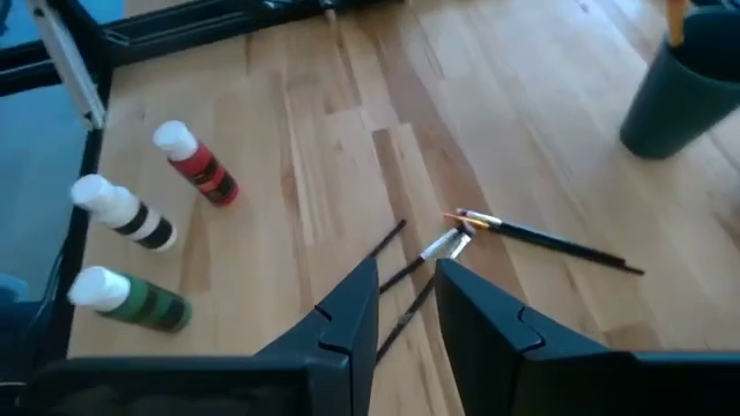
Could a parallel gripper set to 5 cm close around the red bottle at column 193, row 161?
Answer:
yes
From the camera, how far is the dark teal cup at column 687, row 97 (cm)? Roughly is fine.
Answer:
28 cm
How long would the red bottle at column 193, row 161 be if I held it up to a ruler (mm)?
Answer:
99 mm
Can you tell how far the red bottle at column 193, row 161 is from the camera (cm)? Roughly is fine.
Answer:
32 cm
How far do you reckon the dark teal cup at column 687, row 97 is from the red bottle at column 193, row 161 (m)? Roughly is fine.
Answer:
0.40 m
